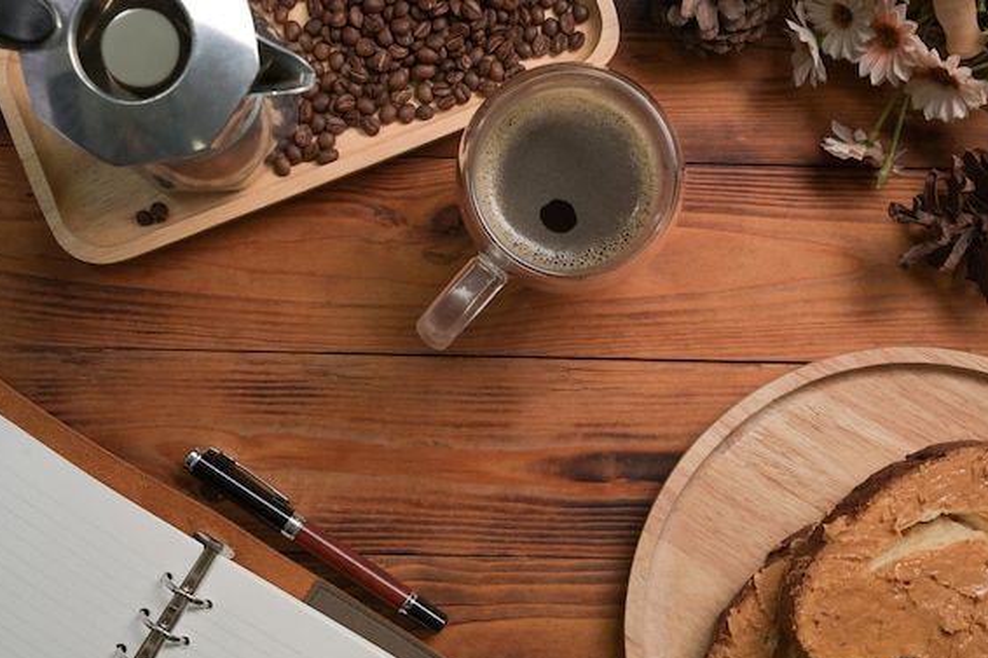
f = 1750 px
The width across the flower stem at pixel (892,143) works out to 0.3 centimeters.
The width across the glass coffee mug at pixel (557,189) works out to 9.4 centimeters.
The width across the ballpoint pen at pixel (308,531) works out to 1.0 centimeters.
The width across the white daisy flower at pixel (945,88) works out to 3.5 centimeters.
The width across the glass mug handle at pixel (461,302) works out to 1.7 centimeters.
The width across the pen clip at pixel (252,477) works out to 0.5 centimeters.
